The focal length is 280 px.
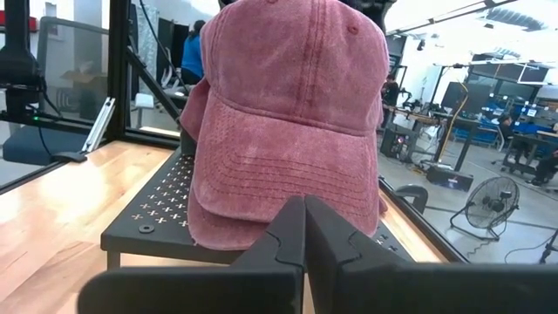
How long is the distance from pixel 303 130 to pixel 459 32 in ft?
19.988

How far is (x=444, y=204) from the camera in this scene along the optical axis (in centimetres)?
337.5

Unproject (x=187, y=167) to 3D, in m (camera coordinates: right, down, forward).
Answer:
(-0.093, 0.009, 0.297)

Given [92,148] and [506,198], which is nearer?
[92,148]

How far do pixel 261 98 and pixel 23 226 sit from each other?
38.5 cm

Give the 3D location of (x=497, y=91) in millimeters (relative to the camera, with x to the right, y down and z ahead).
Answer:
(3880, -1193, 4897)

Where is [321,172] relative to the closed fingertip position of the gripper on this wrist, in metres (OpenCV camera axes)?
(0.016, -0.011, 0.058)

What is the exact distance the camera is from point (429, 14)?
4705mm

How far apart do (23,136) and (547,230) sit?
474.8 cm

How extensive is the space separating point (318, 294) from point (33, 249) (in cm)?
38.9

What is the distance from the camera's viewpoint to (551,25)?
14.639ft

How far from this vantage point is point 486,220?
2.676m

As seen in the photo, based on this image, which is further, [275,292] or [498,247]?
[498,247]

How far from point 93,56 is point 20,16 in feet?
3.850

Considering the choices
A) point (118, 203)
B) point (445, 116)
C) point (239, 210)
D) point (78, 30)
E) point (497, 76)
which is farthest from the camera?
point (497, 76)

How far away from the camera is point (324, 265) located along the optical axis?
0.074 metres

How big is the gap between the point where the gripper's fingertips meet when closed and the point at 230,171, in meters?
0.063

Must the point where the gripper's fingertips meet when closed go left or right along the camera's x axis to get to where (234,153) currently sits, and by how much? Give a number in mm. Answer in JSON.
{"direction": "left", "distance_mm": 35}

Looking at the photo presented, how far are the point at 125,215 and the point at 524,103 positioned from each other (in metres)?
6.454

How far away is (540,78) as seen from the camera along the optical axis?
15.426ft

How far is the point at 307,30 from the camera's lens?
16.8 cm

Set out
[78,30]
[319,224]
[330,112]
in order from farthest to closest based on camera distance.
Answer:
[78,30] > [330,112] > [319,224]

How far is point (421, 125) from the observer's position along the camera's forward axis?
4.963 m

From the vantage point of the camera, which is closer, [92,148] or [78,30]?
[92,148]

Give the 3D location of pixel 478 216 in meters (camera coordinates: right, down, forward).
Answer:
(1.956, 0.556, 2.705)

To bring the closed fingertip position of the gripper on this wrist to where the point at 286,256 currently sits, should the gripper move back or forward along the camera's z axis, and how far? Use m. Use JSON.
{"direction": "back", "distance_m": 0.048}

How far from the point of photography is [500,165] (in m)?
4.701
